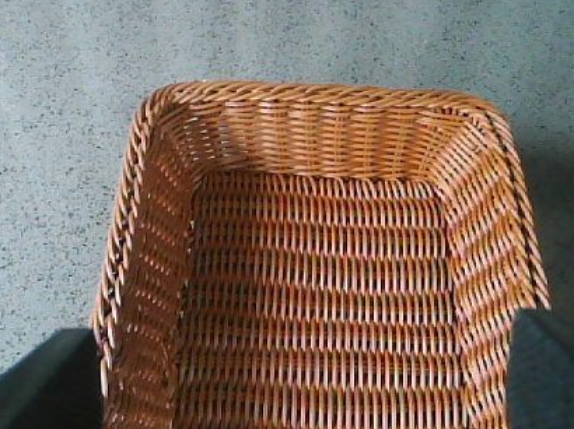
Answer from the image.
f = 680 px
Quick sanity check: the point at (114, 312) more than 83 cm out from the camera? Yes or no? no
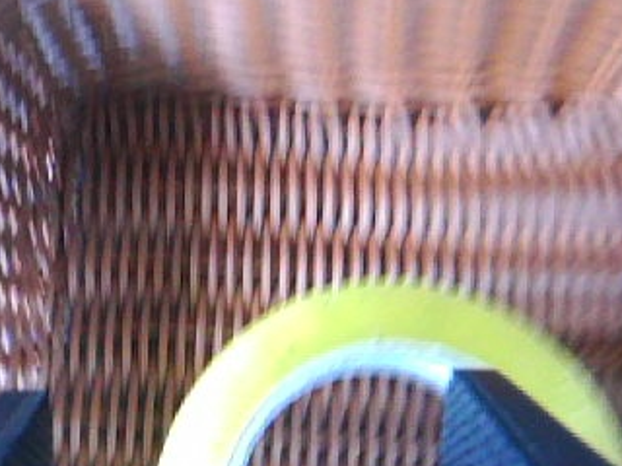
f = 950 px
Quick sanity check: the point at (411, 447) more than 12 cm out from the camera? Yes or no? yes
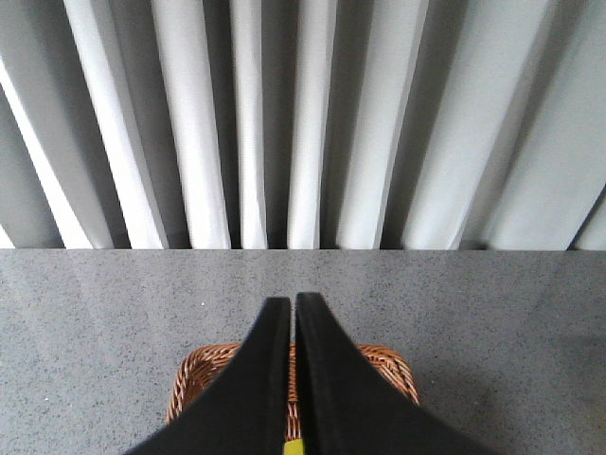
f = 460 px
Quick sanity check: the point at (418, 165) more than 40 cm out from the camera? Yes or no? yes
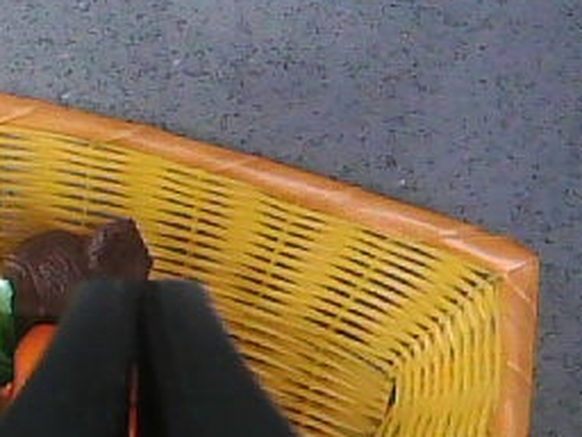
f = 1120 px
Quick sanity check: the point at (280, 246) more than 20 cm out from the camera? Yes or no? yes
